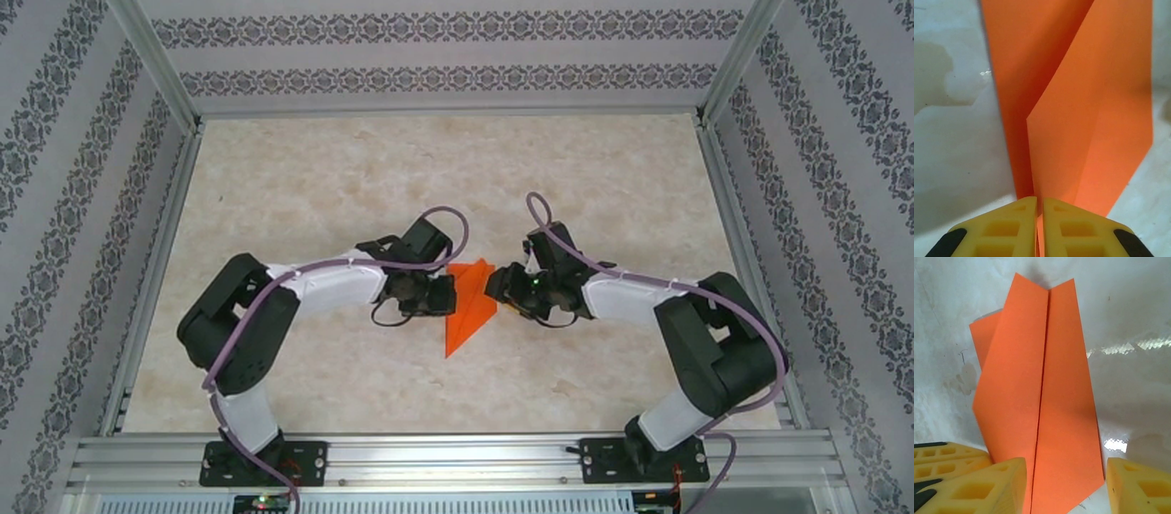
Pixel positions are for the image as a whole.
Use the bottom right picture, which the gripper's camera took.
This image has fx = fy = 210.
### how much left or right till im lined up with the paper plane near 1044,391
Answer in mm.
The lateral shift required before the jaws line up with the paper plane near 1044,391 is 12 mm to the left.

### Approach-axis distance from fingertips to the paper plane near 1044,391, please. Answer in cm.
Projected onto the approach axis, the distance from the fingertips to the paper plane near 1044,391 comes to 3.6 cm.

